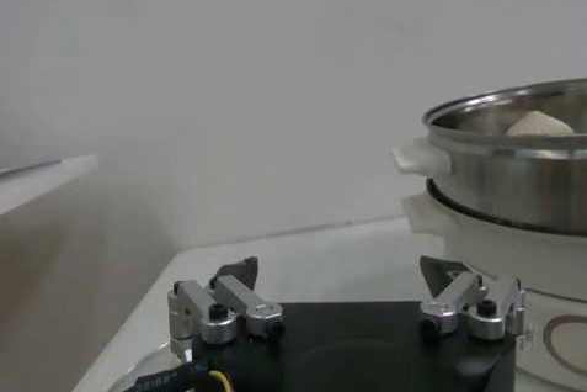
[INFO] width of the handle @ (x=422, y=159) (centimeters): 5
